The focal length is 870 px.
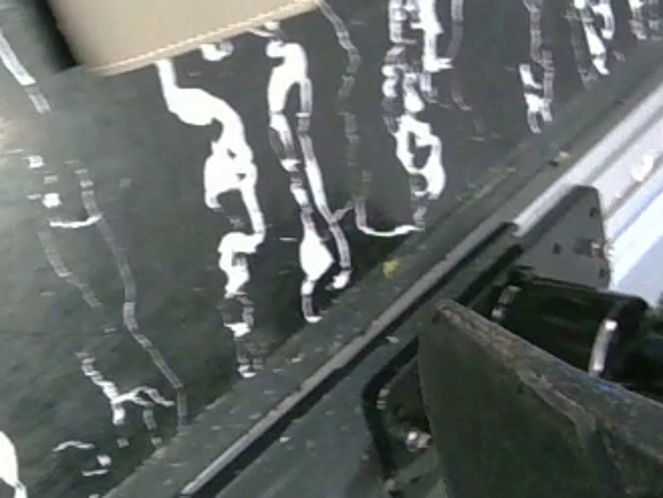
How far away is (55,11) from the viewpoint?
9.64 inches

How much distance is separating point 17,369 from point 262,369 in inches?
4.27

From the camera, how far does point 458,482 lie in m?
0.138

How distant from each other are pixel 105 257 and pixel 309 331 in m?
0.107

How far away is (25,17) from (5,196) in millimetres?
54

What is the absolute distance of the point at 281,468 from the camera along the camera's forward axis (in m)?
0.364

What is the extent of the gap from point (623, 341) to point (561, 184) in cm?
12.8

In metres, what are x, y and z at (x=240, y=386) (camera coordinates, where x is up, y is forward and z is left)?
(-0.052, 0.336, 0.036)

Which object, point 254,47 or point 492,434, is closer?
point 492,434

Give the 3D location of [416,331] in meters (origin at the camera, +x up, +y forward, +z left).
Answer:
(-0.038, 0.413, -0.037)

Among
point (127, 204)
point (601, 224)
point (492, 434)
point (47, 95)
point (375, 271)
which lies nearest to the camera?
point (492, 434)

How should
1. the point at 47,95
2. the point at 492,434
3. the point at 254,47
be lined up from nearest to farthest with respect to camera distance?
the point at 492,434, the point at 47,95, the point at 254,47

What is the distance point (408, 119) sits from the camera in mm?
386

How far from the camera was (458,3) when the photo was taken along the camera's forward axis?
400 mm

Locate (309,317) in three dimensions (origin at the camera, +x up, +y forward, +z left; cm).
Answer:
(-2.7, 35.8, 1.0)

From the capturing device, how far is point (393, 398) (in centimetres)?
40.0

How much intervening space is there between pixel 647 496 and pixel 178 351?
0.240 meters

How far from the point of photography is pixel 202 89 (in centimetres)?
29.9

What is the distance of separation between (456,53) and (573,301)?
12.6 cm

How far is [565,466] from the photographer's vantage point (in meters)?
0.101

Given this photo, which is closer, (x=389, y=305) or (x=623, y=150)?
(x=389, y=305)

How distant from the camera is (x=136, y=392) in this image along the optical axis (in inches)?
11.71
